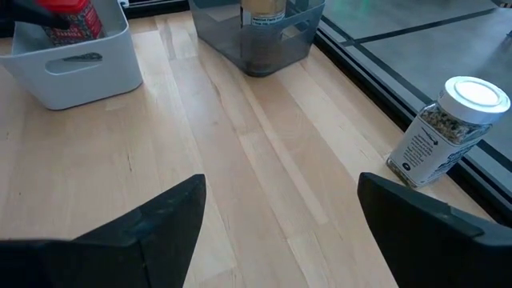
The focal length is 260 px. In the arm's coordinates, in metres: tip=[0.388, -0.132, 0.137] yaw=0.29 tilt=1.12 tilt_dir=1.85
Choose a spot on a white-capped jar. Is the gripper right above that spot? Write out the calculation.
White-capped jar: pixel (452, 123)
Spot straight below the gripper: (266, 285)
Gap right in the picture ~ 0.149 m
Gap up in the picture ~ 0.094 m
Picture right, in the arm's axes = (cos(yaw), sin(yaw)) = (cos(0.29), sin(0.29)) = (0.958, 0.286)
Picture up, in the arm's axes = (-sin(yaw), cos(yaw)) = (-0.286, 0.958)
Move = gap right * picture right + gap up * picture up = 0.149 * (0.958, 0.286) + 0.094 * (-0.286, 0.958) = (0.116, 0.133) m
Target = tip + move = (0.388, -0.132) + (0.116, 0.133) = (0.504, 0.001) m
Length of the move = sqrt(0.116**2 + 0.133**2) = 0.176 m
Lined up (within 0.02 m)? 0.176 >= 0.02, so no
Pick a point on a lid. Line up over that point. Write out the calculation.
Lid: pixel (474, 100)
Spot straight below the gripper: (266, 285)
Gap right in the picture ~ 0.158 m
Gap up in the picture ~ 0.100 m
Picture right, in the arm's axes = (cos(yaw), sin(yaw)) = (cos(0.29), sin(0.29)) = (0.958, 0.286)
Picture up, in the arm's axes = (-sin(yaw), cos(yaw)) = (-0.286, 0.958)
Move = gap right * picture right + gap up * picture up = 0.158 * (0.958, 0.286) + 0.100 * (-0.286, 0.958) = (0.123, 0.141) m
Target = tip + move = (0.388, -0.132) + (0.123, 0.141) = (0.511, 0.009) m
Length of the move = sqrt(0.123**2 + 0.141**2) = 0.187 m
Lined up before the move (within 0.02 m)? 0.187 >= 0.02, so no
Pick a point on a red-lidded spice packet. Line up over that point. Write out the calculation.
Red-lidded spice packet: pixel (86, 14)
Spot straight below the gripper: (266, 285)
Gap right in the picture ~ -0.236 m
Gap up in the picture ~ 0.299 m
Picture right, in the arm's axes = (cos(yaw), sin(yaw)) = (cos(0.29), sin(0.29)) = (0.958, 0.286)
Picture up, in the arm's axes = (-sin(yaw), cos(yaw)) = (-0.286, 0.958)
Move = gap right * picture right + gap up * picture up = -0.236 * (0.958, 0.286) + 0.299 * (-0.286, 0.958) = (-0.312, 0.219) m
Target = tip + move = (0.388, -0.132) + (-0.312, 0.219) = (0.076, 0.087) m
Length of the move = sqrt((-0.312)**2 + 0.219**2) = 0.381 m
Lined up before the move (within 0.02 m)? 0.381 >= 0.02, so no
